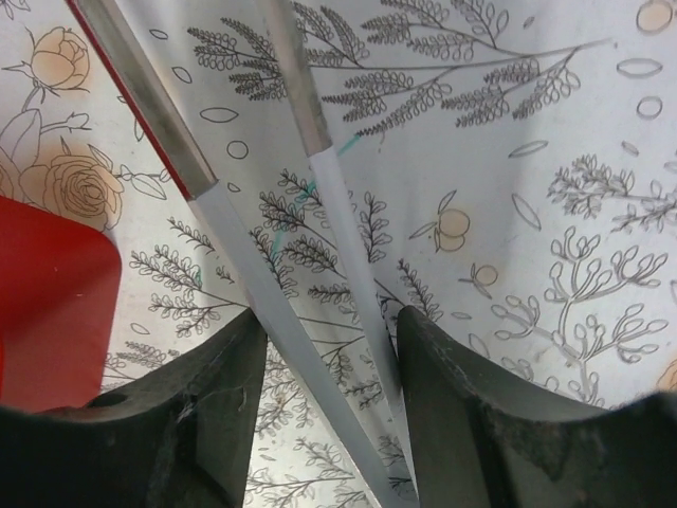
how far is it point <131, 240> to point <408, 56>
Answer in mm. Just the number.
104

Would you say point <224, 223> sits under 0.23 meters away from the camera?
yes

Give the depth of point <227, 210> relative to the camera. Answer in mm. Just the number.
144

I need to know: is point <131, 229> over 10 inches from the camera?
no

